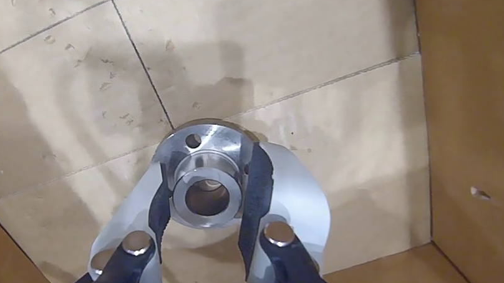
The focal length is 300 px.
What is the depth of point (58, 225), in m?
0.162
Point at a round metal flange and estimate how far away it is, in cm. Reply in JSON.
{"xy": [204, 156], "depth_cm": 12.7}
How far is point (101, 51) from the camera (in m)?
0.121
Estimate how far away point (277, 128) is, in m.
0.136
